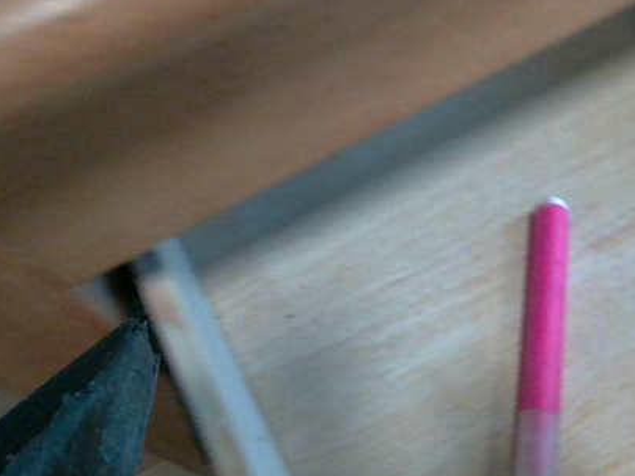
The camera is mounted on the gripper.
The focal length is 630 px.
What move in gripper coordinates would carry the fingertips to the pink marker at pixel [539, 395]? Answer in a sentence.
In the tool frame, the offset from the fingertips to the pink marker at pixel [539, 395] is 6.6 centimetres to the right, 10.9 centimetres down and 9.8 centimetres forward.

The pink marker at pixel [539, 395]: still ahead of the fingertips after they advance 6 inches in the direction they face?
no

